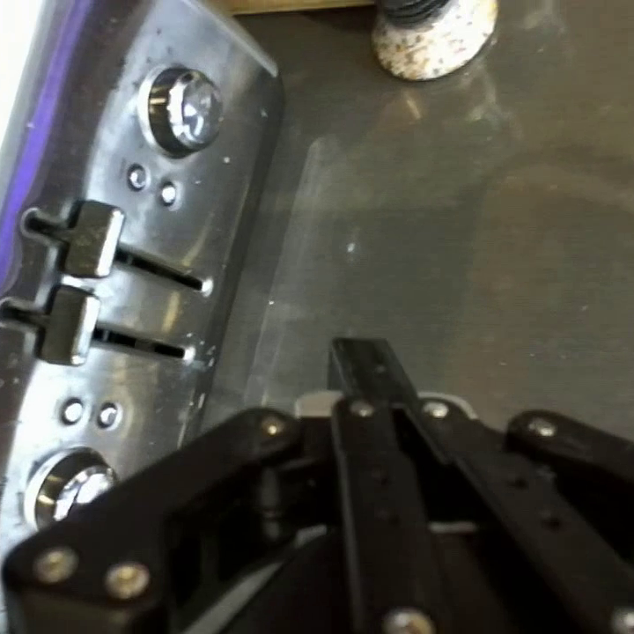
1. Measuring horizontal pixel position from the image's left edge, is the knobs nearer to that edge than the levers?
no
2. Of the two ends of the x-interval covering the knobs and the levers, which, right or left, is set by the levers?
left
